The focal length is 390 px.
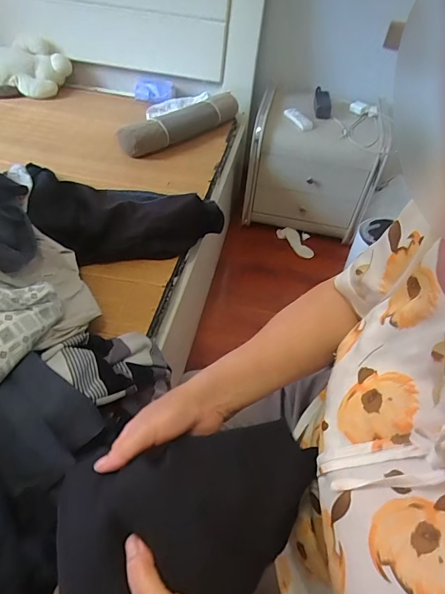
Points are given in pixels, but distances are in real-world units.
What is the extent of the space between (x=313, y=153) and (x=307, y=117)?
13.5 cm

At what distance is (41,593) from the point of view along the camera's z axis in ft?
1.507

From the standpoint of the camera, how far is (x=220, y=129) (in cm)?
142.2

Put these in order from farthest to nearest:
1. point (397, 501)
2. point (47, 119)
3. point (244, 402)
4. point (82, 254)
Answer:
1. point (47, 119)
2. point (82, 254)
3. point (244, 402)
4. point (397, 501)

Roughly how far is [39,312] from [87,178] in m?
0.697

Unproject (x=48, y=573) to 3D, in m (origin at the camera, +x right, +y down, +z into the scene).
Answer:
(-0.210, 0.333, 0.467)

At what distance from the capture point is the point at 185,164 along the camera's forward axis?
4.362 feet

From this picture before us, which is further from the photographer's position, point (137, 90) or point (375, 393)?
point (137, 90)

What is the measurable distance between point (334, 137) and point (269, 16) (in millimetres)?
528

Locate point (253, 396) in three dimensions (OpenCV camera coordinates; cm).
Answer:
(3.2, 10.4, 40.3)

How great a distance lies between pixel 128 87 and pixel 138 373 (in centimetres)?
152.9

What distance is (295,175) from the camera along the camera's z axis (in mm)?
1498

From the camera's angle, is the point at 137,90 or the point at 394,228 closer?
the point at 394,228

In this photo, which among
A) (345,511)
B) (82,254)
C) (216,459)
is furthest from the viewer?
(82,254)

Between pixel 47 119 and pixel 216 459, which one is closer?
pixel 216 459

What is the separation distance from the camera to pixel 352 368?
1.123ft

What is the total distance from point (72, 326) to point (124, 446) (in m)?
0.401

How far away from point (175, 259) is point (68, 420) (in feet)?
1.542

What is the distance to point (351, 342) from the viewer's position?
0.369 m

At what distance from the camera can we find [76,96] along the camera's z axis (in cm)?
154.8

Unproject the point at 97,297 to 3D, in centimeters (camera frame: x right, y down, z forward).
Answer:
(-26.9, 0.1, 83.3)

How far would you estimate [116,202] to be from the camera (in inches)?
40.09

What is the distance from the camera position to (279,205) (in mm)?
1615
